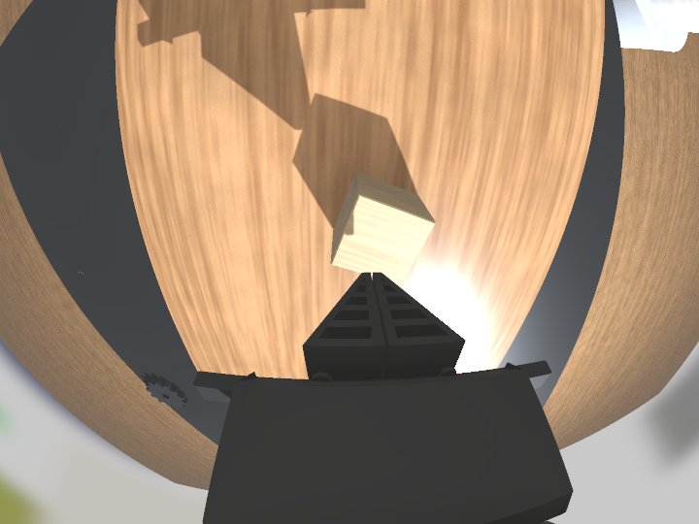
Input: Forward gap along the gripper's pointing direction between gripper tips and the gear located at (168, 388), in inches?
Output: 1.9in
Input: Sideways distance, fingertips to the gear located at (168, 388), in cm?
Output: left: 21.7cm
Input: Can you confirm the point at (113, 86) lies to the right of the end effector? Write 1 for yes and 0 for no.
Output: 0
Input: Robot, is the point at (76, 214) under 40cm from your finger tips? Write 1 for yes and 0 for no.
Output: 1
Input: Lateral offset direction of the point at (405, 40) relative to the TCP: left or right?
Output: right
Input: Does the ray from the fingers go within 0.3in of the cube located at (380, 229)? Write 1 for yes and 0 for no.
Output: 0
